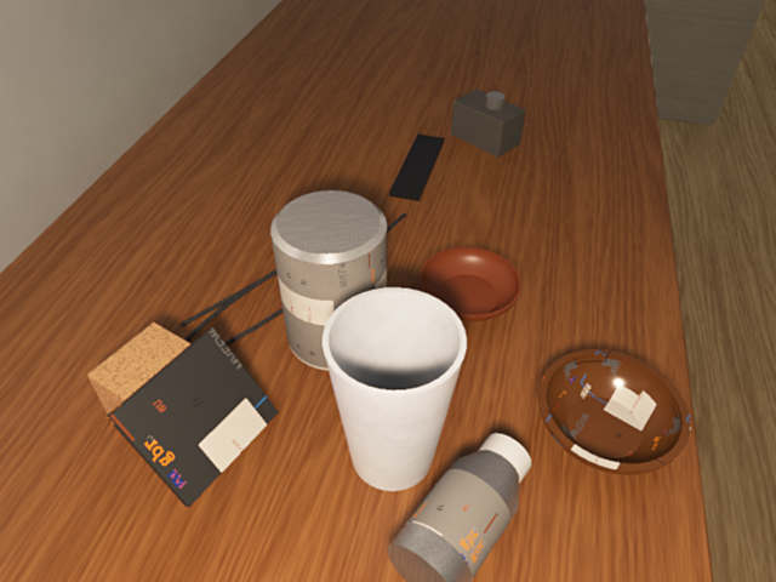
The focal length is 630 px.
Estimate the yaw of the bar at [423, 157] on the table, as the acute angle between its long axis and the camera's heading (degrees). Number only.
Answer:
16
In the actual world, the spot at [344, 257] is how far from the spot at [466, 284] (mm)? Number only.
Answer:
161
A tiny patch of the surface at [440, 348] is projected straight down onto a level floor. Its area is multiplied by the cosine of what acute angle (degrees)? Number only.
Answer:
84
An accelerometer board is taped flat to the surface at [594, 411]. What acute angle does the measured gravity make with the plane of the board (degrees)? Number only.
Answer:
90
